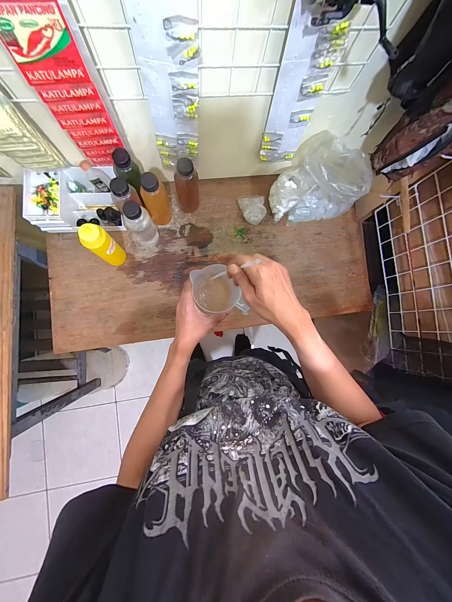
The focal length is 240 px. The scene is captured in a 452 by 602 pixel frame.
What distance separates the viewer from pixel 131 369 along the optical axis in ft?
4.60

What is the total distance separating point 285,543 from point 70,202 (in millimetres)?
847

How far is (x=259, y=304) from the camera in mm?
357

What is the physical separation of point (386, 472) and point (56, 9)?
0.69 metres

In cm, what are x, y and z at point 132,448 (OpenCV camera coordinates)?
(-15.9, 25.0, 40.3)

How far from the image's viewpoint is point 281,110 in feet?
1.75

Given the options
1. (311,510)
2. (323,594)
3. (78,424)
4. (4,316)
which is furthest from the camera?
(78,424)

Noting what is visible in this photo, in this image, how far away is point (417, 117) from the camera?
0.47 m

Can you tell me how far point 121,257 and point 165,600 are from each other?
0.68 meters

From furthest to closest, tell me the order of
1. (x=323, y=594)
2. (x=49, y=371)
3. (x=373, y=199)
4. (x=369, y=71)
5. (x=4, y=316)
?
(x=49, y=371) > (x=373, y=199) > (x=4, y=316) > (x=369, y=71) > (x=323, y=594)

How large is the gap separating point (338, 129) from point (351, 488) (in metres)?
0.80

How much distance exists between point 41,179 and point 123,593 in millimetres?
823

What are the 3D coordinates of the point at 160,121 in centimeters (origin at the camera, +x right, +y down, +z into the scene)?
(-14.2, -39.3, 51.8)

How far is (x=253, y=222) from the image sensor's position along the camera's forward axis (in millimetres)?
769

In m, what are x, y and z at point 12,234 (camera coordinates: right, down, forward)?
(-0.561, -0.176, 0.624)

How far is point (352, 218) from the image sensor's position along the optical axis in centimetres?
81.1

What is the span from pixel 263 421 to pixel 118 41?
62.5 centimetres

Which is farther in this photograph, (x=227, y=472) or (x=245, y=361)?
(x=245, y=361)

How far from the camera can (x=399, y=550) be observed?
182 millimetres

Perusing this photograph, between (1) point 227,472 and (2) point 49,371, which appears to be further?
(2) point 49,371

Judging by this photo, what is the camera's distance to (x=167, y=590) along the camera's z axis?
0.18 m

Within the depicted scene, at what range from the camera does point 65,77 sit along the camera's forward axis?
392 mm

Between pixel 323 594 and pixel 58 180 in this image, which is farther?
pixel 58 180
